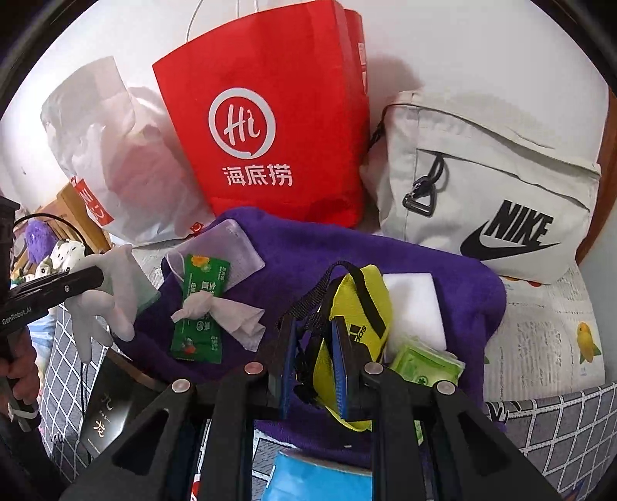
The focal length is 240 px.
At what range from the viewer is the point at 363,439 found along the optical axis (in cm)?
13.4

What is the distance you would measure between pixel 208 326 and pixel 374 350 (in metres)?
0.167

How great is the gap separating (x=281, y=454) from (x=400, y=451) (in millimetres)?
110

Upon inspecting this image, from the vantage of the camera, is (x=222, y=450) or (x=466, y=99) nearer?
(x=222, y=450)

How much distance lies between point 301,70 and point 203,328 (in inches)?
10.45

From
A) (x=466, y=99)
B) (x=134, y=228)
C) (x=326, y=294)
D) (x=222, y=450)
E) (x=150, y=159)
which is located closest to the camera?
(x=222, y=450)

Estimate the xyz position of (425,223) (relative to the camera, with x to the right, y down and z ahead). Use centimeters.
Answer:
(11.4, -4.0, 22.0)

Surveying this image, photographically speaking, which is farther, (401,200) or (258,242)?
(258,242)

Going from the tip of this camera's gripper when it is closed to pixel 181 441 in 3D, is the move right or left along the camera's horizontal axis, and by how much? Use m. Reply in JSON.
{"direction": "left", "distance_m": 0.038}

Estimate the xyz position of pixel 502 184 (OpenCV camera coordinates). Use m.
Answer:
(0.186, -0.076, 0.169)

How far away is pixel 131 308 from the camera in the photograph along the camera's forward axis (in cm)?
16.0

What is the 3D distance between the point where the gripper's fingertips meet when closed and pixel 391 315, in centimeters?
7.5

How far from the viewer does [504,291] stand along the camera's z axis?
17.9cm

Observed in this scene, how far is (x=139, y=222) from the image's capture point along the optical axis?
0.939 feet

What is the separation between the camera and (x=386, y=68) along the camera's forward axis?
233 mm

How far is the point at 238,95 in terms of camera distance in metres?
0.184

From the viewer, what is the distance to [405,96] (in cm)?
18.1

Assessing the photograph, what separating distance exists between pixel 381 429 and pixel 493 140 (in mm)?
254

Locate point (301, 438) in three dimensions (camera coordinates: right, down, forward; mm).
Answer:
(-8, 121, 130)

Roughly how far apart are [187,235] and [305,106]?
0.271m

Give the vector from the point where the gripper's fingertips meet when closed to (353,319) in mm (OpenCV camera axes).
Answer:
(24, 0, 18)

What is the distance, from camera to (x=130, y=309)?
0.518 feet

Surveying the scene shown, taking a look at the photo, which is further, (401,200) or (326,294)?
(401,200)

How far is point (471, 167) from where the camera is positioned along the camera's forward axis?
6.98 inches

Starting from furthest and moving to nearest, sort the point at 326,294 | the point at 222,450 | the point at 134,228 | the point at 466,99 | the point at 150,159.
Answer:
the point at 134,228
the point at 150,159
the point at 466,99
the point at 326,294
the point at 222,450

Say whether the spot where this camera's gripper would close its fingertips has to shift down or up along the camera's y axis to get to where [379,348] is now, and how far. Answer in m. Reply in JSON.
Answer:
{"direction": "down", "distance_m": 0.025}

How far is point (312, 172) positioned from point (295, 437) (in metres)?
0.238
